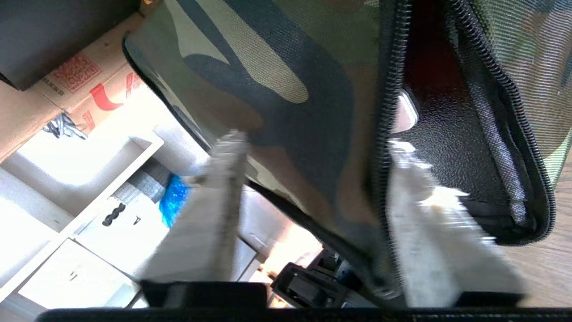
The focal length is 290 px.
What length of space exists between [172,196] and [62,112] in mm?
1634

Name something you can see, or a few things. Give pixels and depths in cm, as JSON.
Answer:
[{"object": "camouflage bag", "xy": [277, 89], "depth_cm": 14.9}]

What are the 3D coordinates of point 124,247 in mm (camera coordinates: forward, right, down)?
(2071, -1177, 612)

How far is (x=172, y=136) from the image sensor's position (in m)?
1.223

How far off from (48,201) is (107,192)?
0.284 m

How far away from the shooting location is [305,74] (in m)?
0.131

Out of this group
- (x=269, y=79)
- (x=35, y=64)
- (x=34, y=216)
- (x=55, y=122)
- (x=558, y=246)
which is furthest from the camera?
(x=34, y=216)

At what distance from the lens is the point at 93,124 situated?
643 mm

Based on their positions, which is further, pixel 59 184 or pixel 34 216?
pixel 59 184

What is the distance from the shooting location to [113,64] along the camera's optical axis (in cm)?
52.7

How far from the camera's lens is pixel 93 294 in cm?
212.3

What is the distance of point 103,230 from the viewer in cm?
199.0

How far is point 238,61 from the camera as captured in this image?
0.162 m

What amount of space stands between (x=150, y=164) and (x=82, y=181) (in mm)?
1036

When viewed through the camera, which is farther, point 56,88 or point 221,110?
point 56,88

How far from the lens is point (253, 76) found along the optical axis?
158 millimetres

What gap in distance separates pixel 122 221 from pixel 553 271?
2.247 m

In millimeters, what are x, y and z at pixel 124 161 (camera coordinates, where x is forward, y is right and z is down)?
(963, -547, -3)
